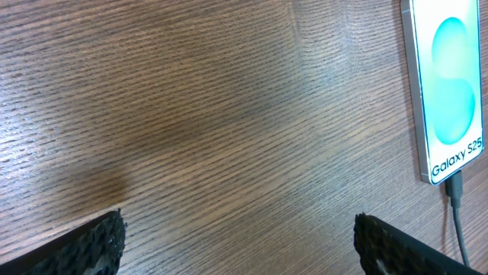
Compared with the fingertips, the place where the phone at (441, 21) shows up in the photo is higher.
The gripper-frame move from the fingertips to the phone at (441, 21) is 135 mm right, 70 mm up and 115 mm forward.
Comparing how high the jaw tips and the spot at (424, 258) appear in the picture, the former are higher.
